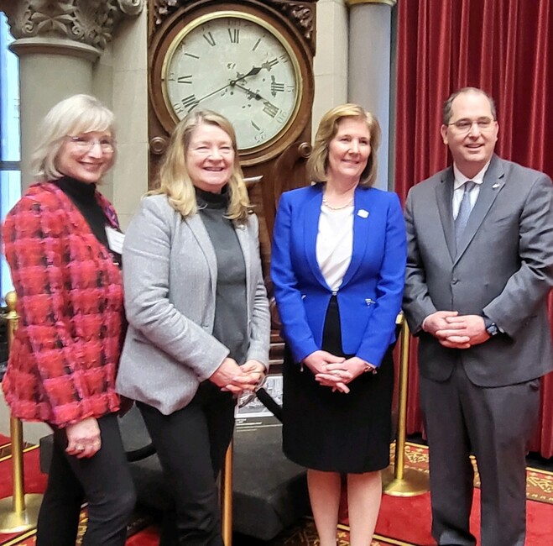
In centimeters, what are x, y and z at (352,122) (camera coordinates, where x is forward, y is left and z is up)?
(181, -21, 41)

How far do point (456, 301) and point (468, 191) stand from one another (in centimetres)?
31

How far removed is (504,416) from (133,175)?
1.95 meters

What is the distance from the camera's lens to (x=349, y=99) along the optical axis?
3146 millimetres

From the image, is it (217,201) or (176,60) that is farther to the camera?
(176,60)

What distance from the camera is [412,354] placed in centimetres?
330

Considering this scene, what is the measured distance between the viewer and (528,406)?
182 cm

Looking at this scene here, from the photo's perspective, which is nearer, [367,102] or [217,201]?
[217,201]

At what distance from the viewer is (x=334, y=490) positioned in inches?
76.3

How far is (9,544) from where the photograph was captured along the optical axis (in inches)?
89.4

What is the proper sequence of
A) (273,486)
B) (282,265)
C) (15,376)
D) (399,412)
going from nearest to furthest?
(15,376) → (282,265) → (273,486) → (399,412)

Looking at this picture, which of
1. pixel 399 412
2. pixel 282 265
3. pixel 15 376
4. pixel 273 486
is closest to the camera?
pixel 15 376

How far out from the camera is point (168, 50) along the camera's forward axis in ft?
9.39

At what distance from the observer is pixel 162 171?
5.54ft

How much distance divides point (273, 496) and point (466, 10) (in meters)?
2.26

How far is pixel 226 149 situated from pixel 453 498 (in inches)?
46.9

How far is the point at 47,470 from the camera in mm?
2584

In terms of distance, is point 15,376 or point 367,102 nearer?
point 15,376

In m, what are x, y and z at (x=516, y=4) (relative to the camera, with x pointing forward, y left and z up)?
(2.93, -1.05, 1.17)

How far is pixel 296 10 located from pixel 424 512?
2.11 metres

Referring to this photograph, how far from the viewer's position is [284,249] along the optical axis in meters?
1.86

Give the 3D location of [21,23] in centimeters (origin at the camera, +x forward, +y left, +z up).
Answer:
(283, 107, 105)

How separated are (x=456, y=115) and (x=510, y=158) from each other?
4.52ft
